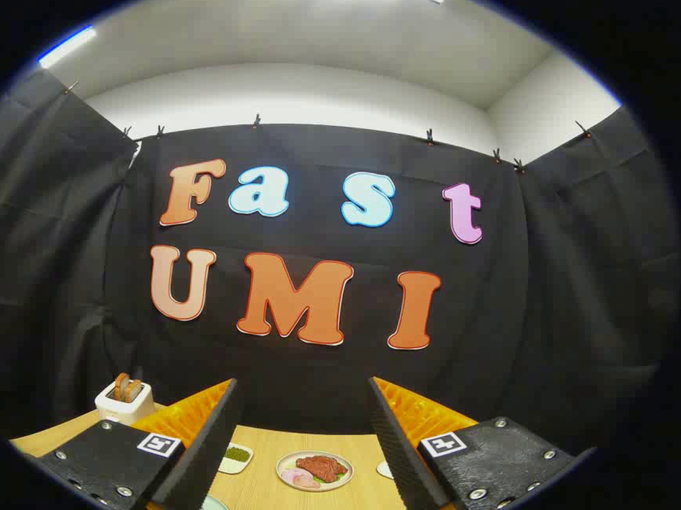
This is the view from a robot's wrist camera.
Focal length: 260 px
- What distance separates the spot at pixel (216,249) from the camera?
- About 32.7 in from the camera.
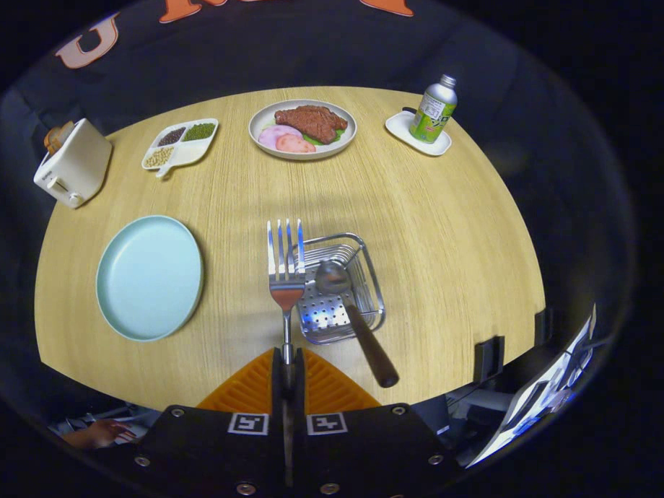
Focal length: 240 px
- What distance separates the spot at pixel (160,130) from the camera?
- About 16.2 in from the camera.
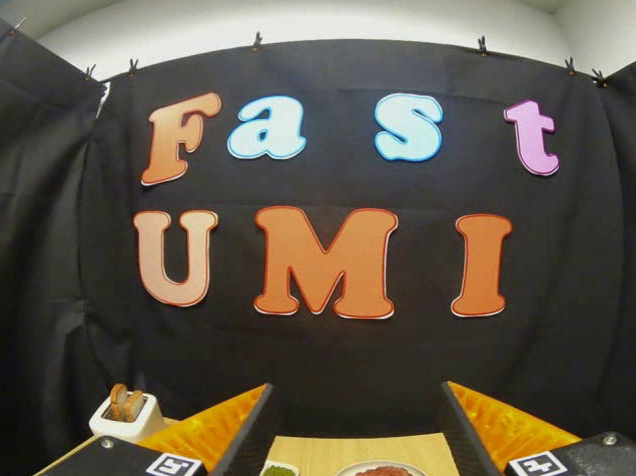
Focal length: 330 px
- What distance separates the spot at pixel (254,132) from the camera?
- About 34.5 in from the camera.
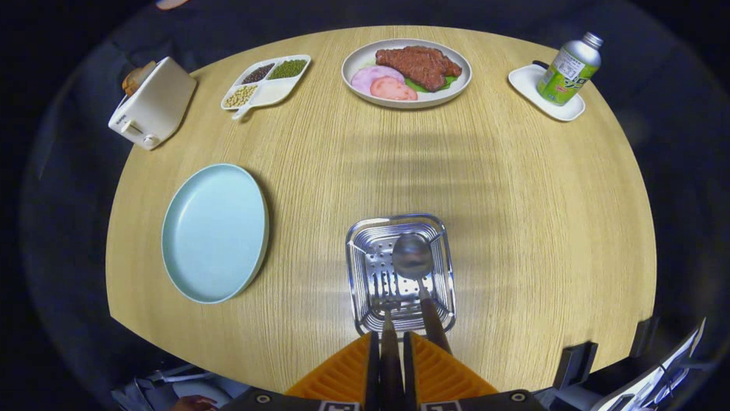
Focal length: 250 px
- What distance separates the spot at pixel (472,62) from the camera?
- About 14.4 in from the camera.
